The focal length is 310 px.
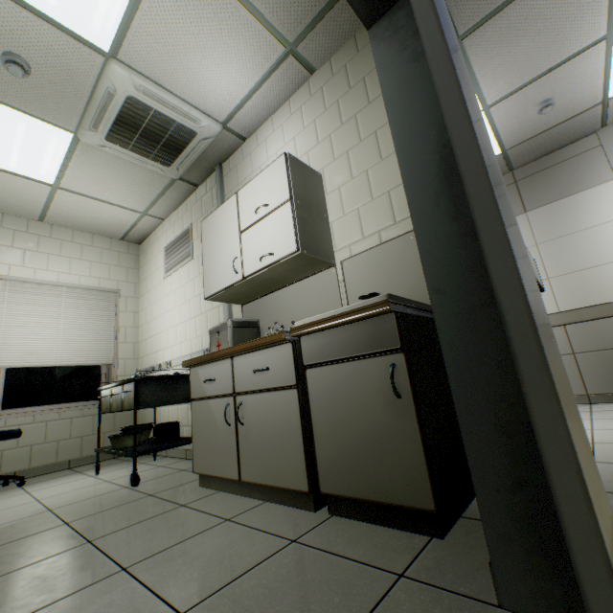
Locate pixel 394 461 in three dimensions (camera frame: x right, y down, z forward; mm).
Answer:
(373, 658, 1304)

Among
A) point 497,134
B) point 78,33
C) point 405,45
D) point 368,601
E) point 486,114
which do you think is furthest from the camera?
point 497,134

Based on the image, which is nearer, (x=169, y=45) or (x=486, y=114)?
(x=169, y=45)

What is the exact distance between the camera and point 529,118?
11.6 ft

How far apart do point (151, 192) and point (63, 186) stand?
952mm

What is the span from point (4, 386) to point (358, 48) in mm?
5206

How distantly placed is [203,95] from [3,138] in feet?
6.62

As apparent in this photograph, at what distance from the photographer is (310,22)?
2.35 meters

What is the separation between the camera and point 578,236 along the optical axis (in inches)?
155

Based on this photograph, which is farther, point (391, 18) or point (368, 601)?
point (391, 18)

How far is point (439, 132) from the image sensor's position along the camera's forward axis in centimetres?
108

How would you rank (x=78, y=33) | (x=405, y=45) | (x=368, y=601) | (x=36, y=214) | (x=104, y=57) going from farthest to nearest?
(x=36, y=214)
(x=104, y=57)
(x=78, y=33)
(x=405, y=45)
(x=368, y=601)

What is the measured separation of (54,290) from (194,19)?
3.77 meters

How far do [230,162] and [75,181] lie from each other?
1866mm

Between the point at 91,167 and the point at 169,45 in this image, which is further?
the point at 91,167

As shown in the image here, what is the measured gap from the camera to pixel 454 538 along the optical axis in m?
1.18

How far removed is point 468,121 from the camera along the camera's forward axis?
0.67 metres

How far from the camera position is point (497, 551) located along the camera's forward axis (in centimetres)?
84

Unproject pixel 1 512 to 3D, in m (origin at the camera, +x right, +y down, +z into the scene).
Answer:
(-2.29, 1.55, 2.30)

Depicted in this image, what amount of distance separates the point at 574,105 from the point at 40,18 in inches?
198

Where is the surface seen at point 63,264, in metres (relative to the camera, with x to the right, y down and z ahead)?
(-3.46, -0.59, 4.37)

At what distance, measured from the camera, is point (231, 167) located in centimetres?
351

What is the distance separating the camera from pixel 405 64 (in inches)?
47.1
